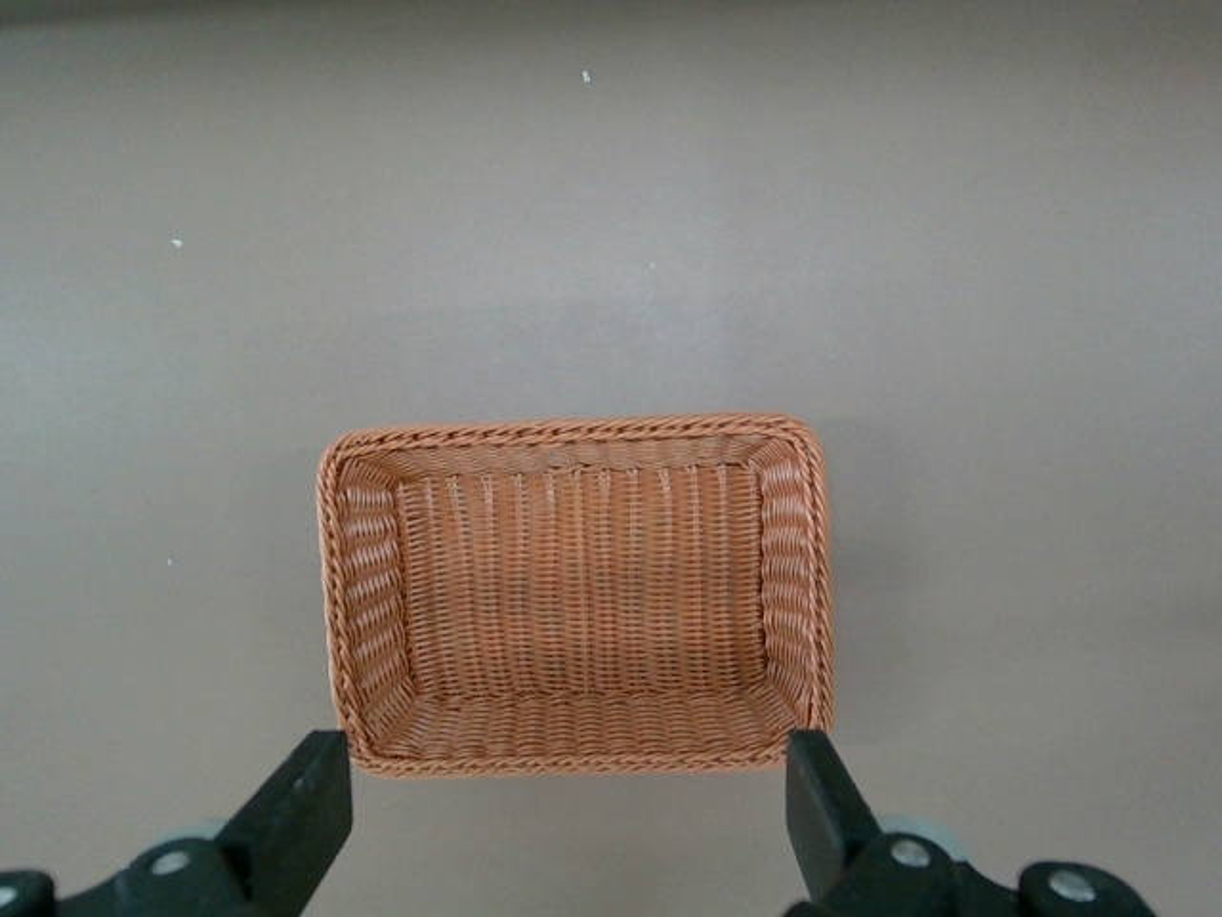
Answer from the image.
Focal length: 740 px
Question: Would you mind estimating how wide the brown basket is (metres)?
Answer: 0.238 m

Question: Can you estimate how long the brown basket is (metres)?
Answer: 0.339 m

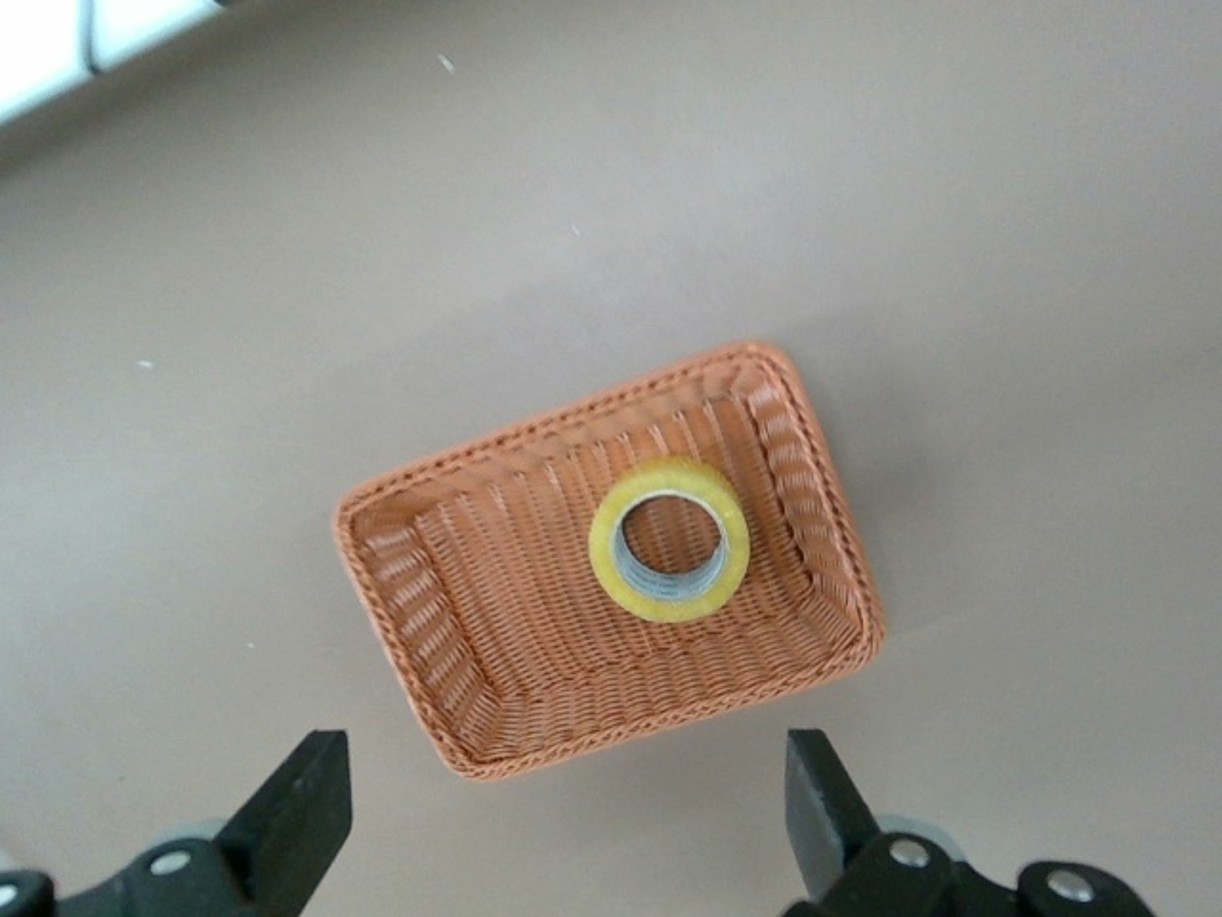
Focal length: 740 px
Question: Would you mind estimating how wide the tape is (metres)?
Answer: 0.109 m

